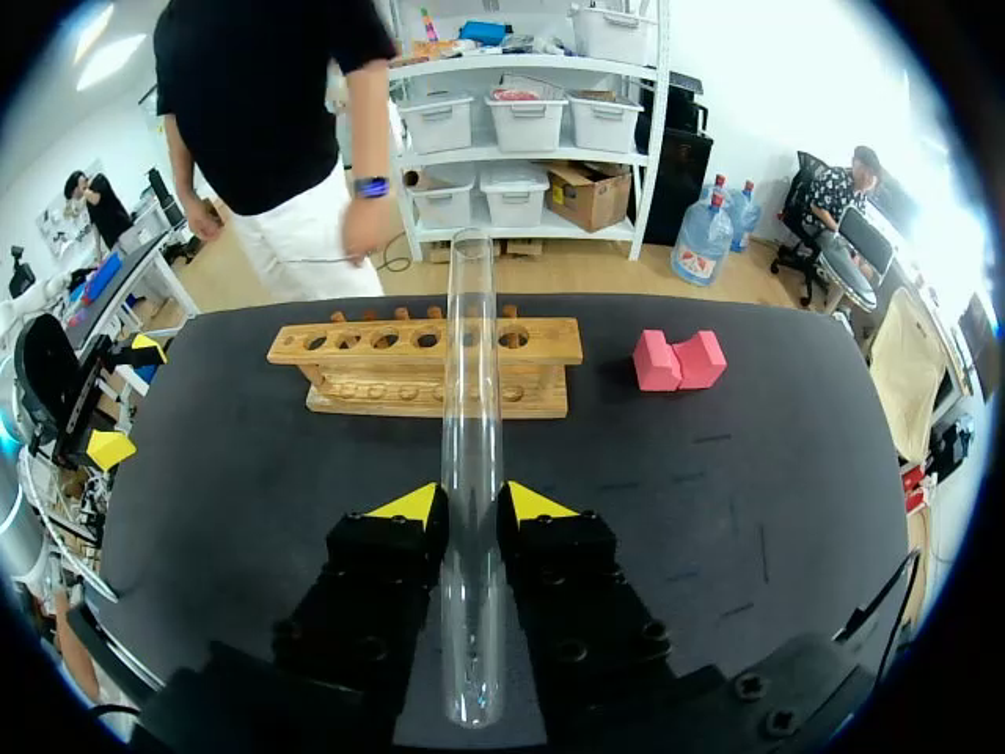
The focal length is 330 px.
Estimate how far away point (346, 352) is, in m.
0.224
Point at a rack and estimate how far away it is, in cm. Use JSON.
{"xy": [482, 150], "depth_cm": 115.9}
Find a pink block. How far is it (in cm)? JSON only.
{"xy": [657, 368], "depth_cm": 25.7}
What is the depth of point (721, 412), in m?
0.259
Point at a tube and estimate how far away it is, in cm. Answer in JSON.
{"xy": [473, 581], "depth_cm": 8.9}
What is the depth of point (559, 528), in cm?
7.5
